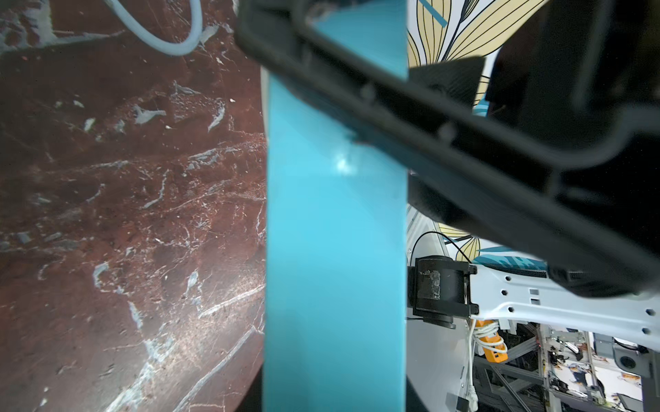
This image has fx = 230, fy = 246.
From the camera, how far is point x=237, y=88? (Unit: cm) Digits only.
26.8

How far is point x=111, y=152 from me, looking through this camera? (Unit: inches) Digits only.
7.2

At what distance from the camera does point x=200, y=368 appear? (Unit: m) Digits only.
0.212

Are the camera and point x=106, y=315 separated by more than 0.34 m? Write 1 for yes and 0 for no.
0

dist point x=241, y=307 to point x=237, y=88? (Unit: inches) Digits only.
9.1

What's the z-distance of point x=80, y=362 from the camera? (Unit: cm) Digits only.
16.1

